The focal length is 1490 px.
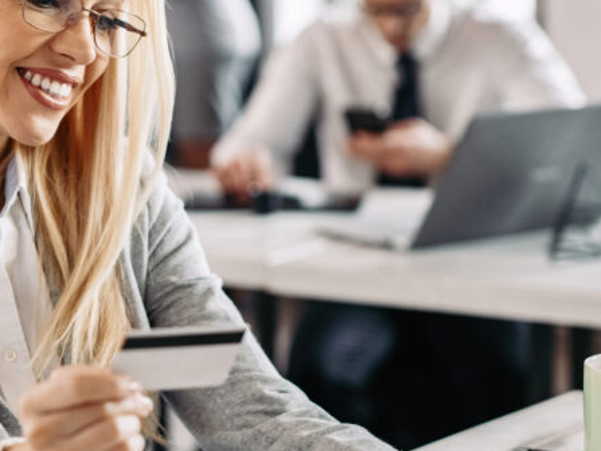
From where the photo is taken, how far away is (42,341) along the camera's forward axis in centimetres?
136

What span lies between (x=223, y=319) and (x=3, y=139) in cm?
28

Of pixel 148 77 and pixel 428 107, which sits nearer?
pixel 148 77

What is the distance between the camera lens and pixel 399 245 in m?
2.42

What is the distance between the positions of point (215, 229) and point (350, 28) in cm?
91

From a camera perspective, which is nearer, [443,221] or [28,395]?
[28,395]

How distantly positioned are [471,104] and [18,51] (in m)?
2.05

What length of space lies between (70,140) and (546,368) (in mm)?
1103

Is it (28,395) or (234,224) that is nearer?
(28,395)

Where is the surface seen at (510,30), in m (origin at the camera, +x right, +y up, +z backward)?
(0.46, 0.43, -3.32)

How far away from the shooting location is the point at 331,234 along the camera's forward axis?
100 inches

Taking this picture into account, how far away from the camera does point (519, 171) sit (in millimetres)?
2345

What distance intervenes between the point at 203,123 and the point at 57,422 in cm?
389

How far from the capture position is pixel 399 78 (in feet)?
10.8

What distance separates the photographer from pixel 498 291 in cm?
218

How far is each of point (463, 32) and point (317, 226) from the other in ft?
2.93

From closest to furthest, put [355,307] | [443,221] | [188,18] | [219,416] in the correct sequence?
[219,416] < [443,221] < [355,307] < [188,18]

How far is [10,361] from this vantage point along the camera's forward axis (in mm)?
1353

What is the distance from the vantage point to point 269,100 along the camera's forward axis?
340cm

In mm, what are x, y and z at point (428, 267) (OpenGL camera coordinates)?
(194, -63, -2285)

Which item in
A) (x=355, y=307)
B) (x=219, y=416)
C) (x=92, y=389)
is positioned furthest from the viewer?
(x=355, y=307)

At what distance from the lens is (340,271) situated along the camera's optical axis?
7.54 ft

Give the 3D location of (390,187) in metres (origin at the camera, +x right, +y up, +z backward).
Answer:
(0.19, 0.08, -3.22)
